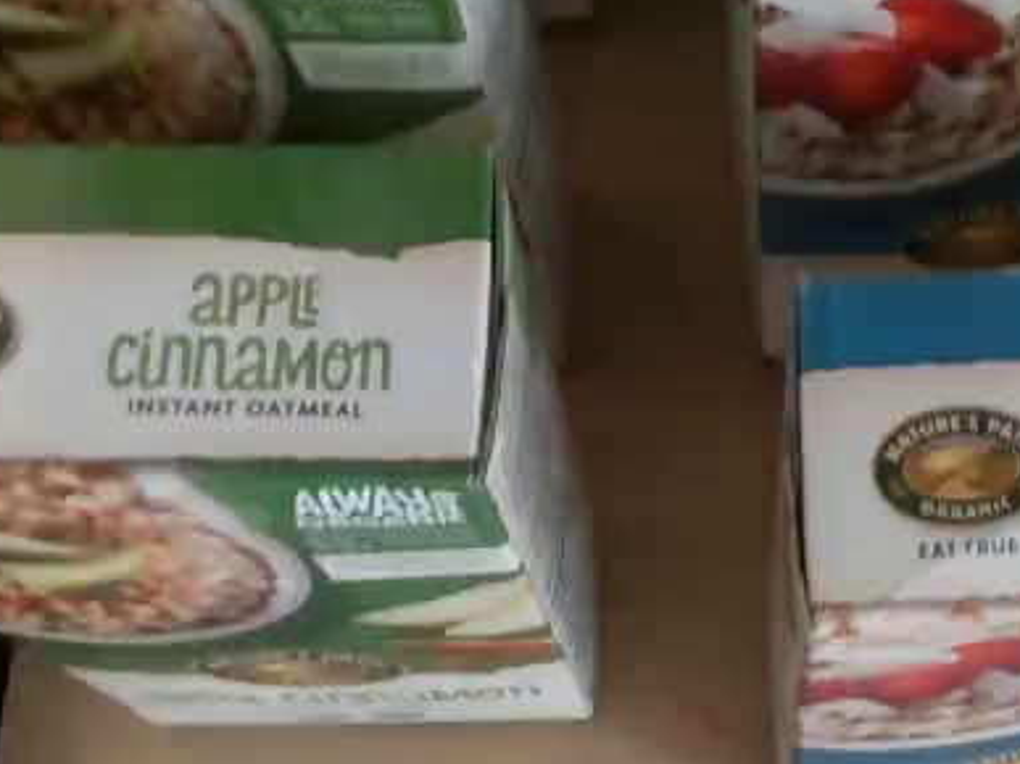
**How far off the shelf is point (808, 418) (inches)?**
Relative to the shelf, the height of point (808, 418) is 8.0 inches.

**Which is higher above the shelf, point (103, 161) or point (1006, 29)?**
Of point (103, 161) and point (1006, 29), point (103, 161) is higher.

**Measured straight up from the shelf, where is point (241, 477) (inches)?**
Point (241, 477) is 8.0 inches above the shelf.

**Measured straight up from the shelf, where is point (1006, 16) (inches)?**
Relative to the shelf, the height of point (1006, 16) is 6.7 inches.

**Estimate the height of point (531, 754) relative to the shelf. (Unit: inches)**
Measured up from the shelf, point (531, 754) is at 0.0 inches.

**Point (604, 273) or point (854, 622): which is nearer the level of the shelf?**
Of point (604, 273) and point (854, 622), point (604, 273) is lower.

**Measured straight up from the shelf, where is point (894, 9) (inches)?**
Point (894, 9) is 6.9 inches above the shelf.

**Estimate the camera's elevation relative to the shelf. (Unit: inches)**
The camera is 18.0 inches above the shelf.

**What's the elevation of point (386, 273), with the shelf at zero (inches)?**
Point (386, 273) is 7.9 inches above the shelf.

